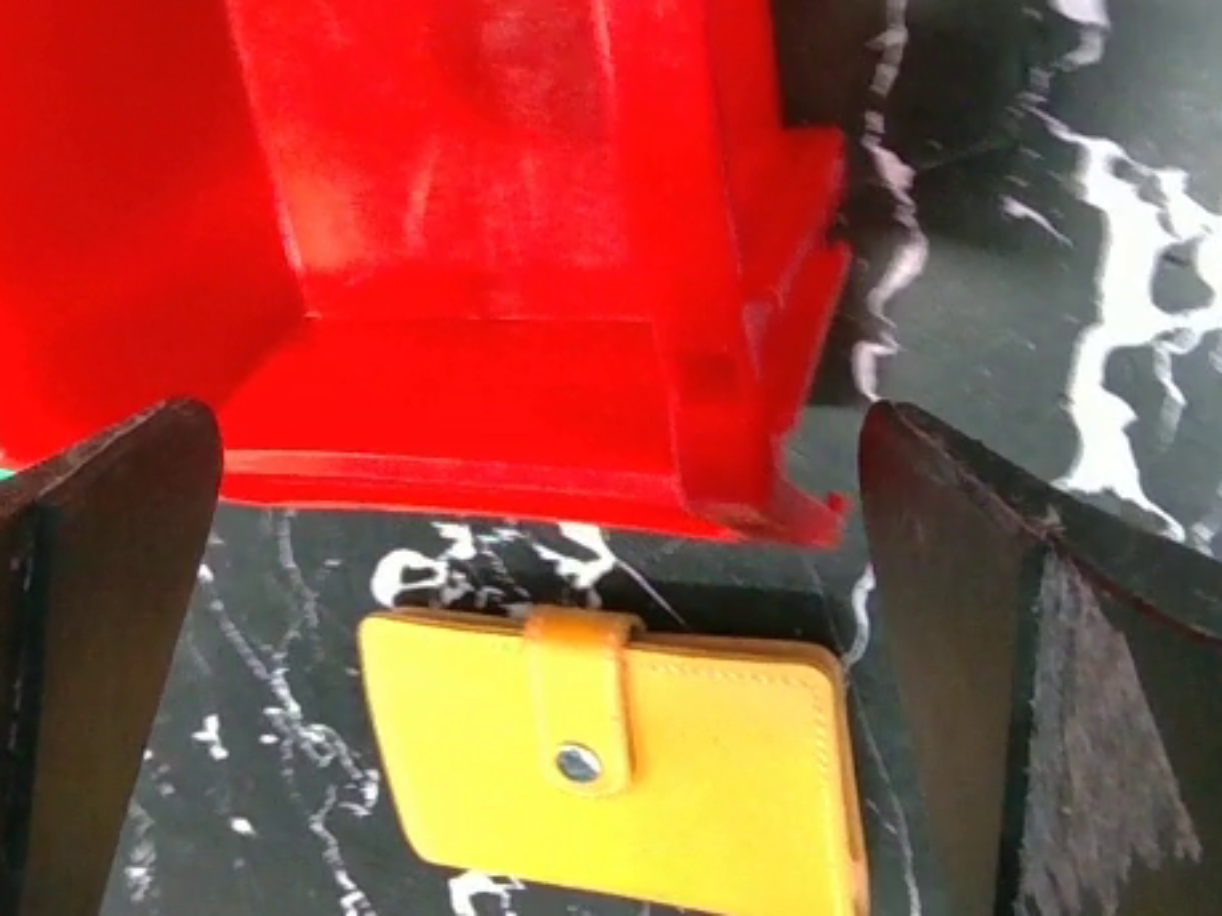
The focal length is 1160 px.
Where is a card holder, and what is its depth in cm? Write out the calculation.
Pixel: (616, 757)
Edge pixels: (373, 716), (854, 793)
Apparent size = √((854 - 373)² + (793 - 716)²) = 487 px
Real size ≈ 10.4 cm
Depth = focal length × real size / apparent size = 1160 × 10.4 / 487 = 24.8 cm
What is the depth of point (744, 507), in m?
0.147
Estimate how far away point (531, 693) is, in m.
0.235
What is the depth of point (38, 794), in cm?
10.0
